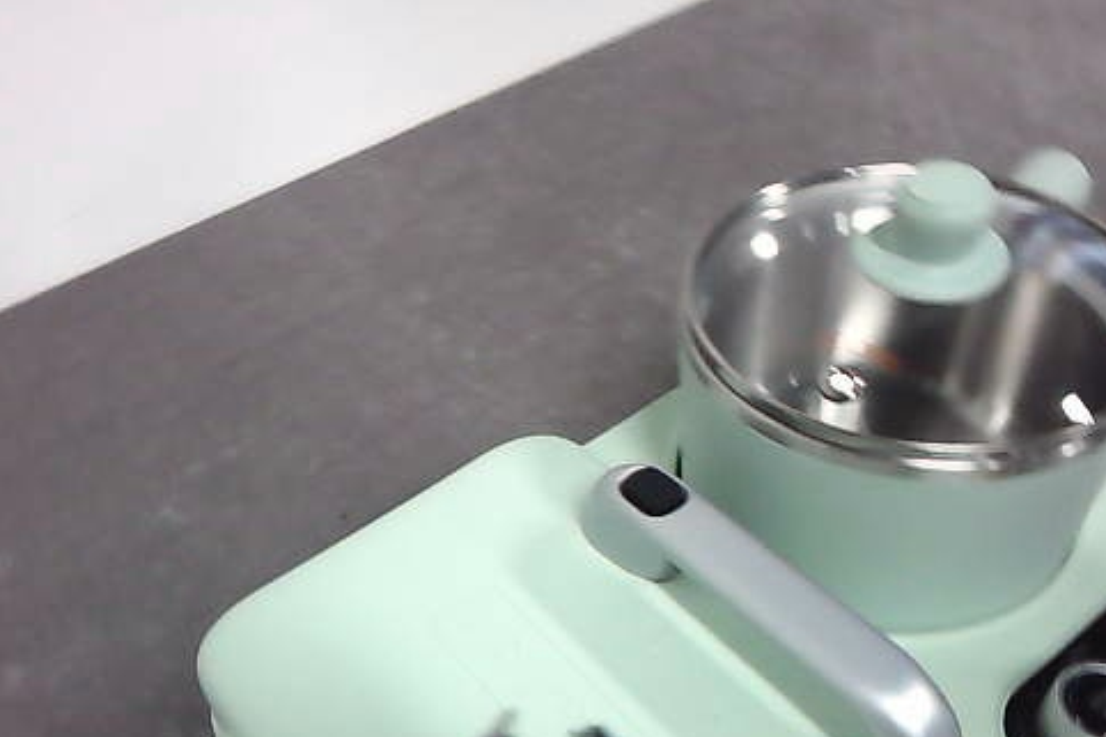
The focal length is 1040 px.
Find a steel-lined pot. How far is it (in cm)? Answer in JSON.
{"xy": [889, 444], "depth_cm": 31.1}
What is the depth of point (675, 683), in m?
0.326
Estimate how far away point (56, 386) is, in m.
0.583
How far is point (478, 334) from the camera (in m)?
0.590
